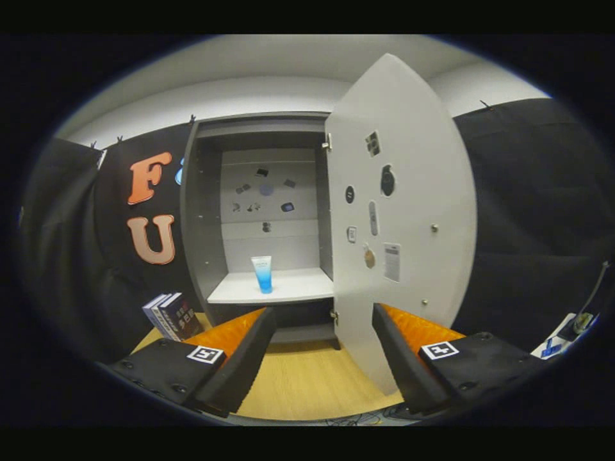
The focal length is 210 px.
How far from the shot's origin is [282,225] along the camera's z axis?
0.847 meters

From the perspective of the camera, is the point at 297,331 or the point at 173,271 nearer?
the point at 297,331

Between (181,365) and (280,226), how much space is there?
0.793 metres

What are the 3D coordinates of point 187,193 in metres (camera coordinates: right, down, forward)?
(-0.314, -0.112, 0.477)

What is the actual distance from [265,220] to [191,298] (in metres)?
0.687

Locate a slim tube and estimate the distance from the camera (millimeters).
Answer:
(262, 273), 581 millimeters

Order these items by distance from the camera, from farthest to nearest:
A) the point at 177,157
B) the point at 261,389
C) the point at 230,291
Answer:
the point at 177,157 > the point at 230,291 > the point at 261,389

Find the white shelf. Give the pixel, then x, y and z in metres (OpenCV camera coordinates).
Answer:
(293, 288), at (-0.048, 0.211, 0.645)

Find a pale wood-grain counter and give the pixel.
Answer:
[305, 381]

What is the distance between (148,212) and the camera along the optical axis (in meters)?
0.921

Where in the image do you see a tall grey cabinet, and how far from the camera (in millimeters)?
(199, 211), 570 millimeters

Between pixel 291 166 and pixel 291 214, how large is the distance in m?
0.227

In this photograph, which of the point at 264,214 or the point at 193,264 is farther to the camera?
the point at 264,214

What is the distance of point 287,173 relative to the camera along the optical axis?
83.3 centimetres

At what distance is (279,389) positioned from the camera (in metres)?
0.433

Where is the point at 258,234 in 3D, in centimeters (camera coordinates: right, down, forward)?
(-19.9, 1.5, 83.4)

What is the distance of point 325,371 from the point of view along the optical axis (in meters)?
0.500

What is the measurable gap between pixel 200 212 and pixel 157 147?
0.836m

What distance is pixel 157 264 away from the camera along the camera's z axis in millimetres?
939

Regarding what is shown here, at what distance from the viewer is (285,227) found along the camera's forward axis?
85.0cm

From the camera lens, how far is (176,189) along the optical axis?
3.096 ft
